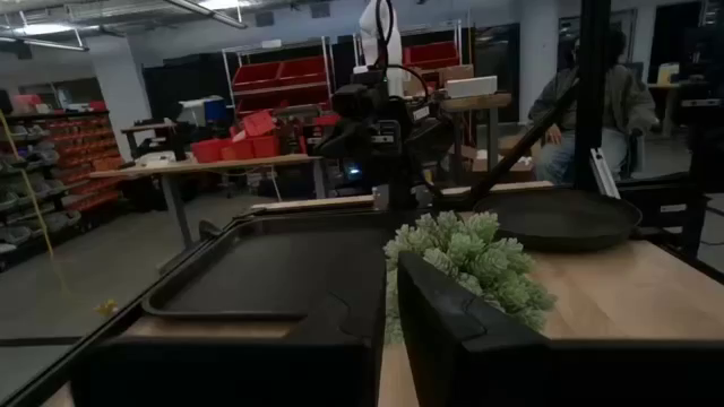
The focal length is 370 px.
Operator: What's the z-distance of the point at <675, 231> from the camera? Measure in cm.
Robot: Estimated at 71.7 centimetres.
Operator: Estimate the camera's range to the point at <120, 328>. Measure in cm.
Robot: The camera is 44.8 centimetres from the point at <120, 328>.
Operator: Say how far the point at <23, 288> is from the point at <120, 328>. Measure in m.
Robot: Around 3.281 metres.
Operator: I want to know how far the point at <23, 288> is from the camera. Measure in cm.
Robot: Roughly 275.2 centimetres.
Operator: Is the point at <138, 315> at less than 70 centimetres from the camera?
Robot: Yes
